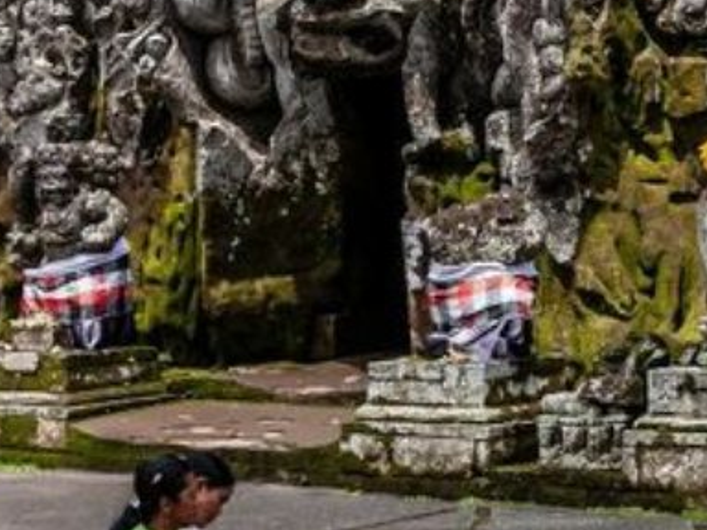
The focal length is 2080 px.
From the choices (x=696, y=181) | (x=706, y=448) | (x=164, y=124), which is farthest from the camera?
(x=164, y=124)

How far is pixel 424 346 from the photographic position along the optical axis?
40.3 feet

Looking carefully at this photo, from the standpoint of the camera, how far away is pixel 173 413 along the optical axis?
14.3 metres

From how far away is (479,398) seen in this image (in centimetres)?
1161

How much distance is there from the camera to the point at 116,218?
47.7ft

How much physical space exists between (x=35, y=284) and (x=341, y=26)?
335 cm

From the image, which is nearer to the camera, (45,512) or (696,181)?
(45,512)

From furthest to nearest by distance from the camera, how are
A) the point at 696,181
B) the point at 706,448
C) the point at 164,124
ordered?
the point at 164,124 → the point at 696,181 → the point at 706,448

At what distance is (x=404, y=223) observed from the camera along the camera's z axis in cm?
1401

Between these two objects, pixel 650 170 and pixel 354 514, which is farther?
pixel 650 170

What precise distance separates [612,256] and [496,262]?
2.83m

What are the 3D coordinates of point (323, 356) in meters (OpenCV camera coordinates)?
(-0.25, 0.76, 17.42)

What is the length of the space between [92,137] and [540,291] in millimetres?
4579

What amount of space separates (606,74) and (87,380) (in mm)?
4217

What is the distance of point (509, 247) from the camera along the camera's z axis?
1216 cm

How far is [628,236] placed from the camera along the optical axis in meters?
14.8

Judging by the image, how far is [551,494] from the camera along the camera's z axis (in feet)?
36.3

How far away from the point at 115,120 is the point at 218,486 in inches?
434

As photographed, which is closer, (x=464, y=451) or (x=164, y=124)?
(x=464, y=451)

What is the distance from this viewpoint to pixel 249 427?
13605 mm

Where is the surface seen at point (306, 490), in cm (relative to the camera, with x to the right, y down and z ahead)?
(-26, 127, 1183)

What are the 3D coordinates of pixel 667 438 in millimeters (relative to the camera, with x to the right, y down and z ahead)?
(1592, 882, 10569)

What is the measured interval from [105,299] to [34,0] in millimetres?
4159
